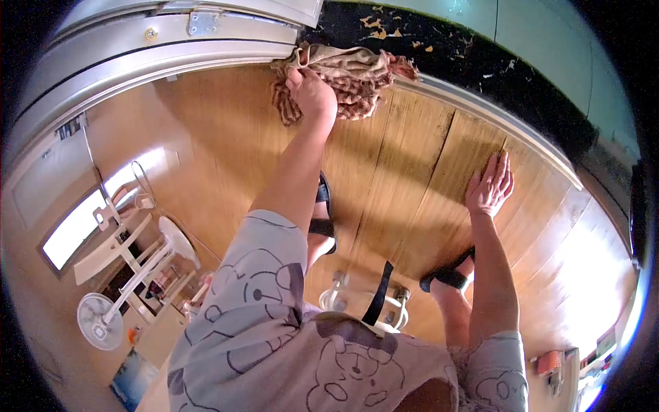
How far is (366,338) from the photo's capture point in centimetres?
24.4

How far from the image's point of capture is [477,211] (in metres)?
0.365

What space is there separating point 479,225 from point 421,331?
0.735 meters

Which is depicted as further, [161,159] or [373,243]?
[161,159]

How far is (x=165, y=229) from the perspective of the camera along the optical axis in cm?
120.1

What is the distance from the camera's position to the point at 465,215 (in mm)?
436

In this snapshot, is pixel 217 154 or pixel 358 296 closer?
pixel 217 154

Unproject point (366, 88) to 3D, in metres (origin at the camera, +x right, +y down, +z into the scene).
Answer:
(0.081, -0.239, 0.345)

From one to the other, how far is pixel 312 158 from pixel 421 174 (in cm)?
25.1

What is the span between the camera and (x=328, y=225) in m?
0.540

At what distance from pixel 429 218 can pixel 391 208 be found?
0.099m

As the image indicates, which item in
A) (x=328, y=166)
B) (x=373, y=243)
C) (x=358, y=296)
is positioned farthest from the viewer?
(x=358, y=296)

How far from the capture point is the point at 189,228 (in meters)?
1.064

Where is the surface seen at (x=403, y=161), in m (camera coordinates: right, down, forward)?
(0.169, -0.113, 0.422)

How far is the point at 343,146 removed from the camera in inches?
17.90

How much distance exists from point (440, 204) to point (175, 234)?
1484 mm

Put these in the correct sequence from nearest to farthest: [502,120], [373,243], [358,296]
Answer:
1. [502,120]
2. [373,243]
3. [358,296]

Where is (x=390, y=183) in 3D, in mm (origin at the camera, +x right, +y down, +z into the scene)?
(152, -72, 465)

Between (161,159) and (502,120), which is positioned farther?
(161,159)

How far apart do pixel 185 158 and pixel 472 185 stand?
3.167ft

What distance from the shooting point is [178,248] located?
1.245m

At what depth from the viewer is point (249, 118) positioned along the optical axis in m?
0.495

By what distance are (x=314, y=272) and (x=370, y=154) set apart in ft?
1.676
